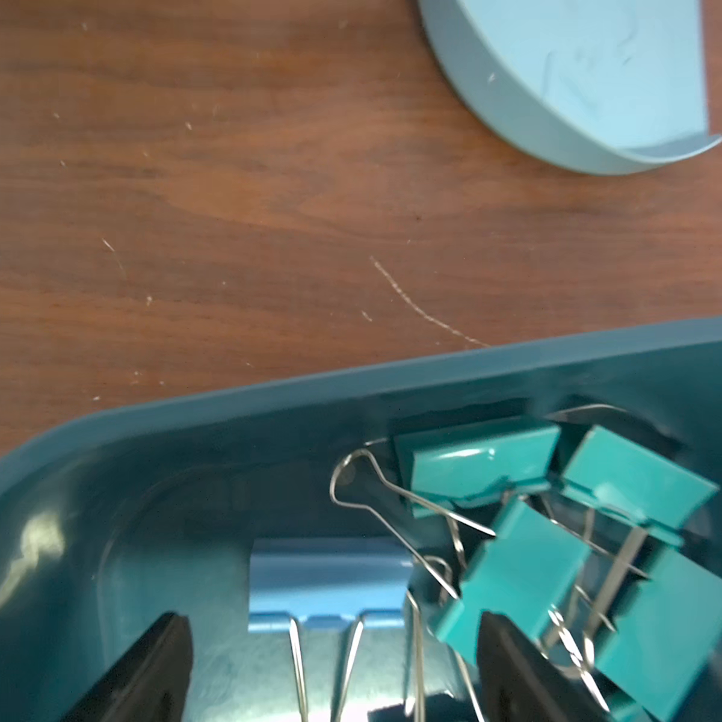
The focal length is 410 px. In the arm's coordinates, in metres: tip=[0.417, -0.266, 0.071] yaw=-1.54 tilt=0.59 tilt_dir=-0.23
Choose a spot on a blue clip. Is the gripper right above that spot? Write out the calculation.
Blue clip: at (325, 588)
Going straight down, the gripper lands at: (311, 565)
Gap right in the image: about 0.004 m
Gap up in the image: about -0.006 m
Image right, in the arm's axes = (cos(yaw), sin(yaw)) = (cos(-1.54), sin(-1.54)) = (0.031, -1.000)
Image up, in the arm's axes = (-sin(yaw), cos(yaw)) = (1.000, 0.031)
Move = gap right * image right + gap up * image up = 0.004 * (0.031, -1.000) + (-0.006) * (1.000, 0.031) = (-0.006, -0.004) m
Target = tip + move = (0.417, -0.266) + (-0.006, -0.004) = (0.411, -0.270) m
Distance to move = sqrt((-0.006)^2 + (-0.004)^2) = 0.007 m
Lined up (within 0.02 m)? 0.007 < 0.02, so yes
